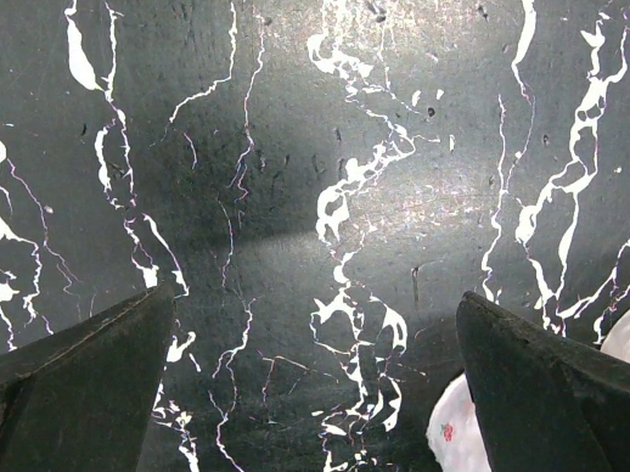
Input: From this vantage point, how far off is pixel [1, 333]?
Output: 22.1 centimetres.
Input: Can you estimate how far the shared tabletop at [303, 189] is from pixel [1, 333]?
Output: 15.7 centimetres.
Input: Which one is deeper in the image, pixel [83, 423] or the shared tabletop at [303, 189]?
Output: The shared tabletop at [303, 189].
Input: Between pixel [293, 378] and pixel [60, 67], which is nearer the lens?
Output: Pixel [60, 67].
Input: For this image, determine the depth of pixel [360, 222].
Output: 23.6 centimetres.
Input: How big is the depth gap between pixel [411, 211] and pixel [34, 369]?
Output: 15.5 centimetres.
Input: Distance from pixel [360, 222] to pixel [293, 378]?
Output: 9.2 centimetres.
